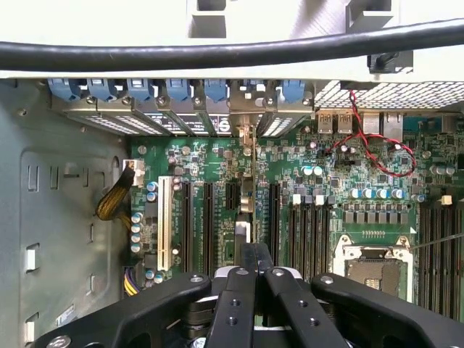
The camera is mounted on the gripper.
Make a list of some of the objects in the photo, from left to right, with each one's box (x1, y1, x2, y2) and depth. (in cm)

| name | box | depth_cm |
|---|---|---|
| blue plastic clip | [48, 78, 81, 101] | 14.6 |
| blue plastic clip | [87, 78, 117, 102] | 14.7 |
| blue plastic clip | [127, 78, 154, 102] | 14.8 |
| green motherboard | [130, 121, 464, 320] | 26.3 |
| white PCI slot | [157, 176, 173, 270] | 25.8 |
| blue plastic clip | [166, 79, 190, 101] | 14.8 |
| black RAM slot | [181, 183, 194, 272] | 26.5 |
| black RAM slot | [203, 183, 215, 276] | 26.6 |
| blue plastic clip | [204, 80, 227, 103] | 14.9 |
| black RAM slot | [268, 184, 280, 266] | 26.5 |
| blue plastic clip | [282, 80, 304, 103] | 14.8 |
| black RAM slot | [288, 205, 297, 268] | 26.1 |
| black RAM slot | [299, 207, 310, 280] | 26.5 |
| black RAM slot | [308, 204, 319, 280] | 26.5 |
| black RAM slot | [319, 204, 331, 273] | 26.5 |

